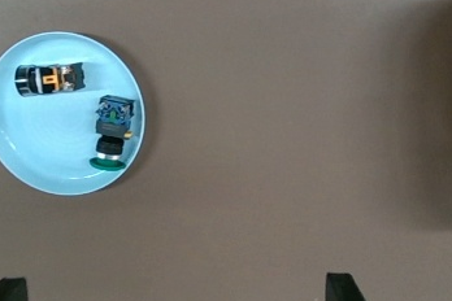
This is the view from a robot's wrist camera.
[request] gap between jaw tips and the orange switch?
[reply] 40.7 cm
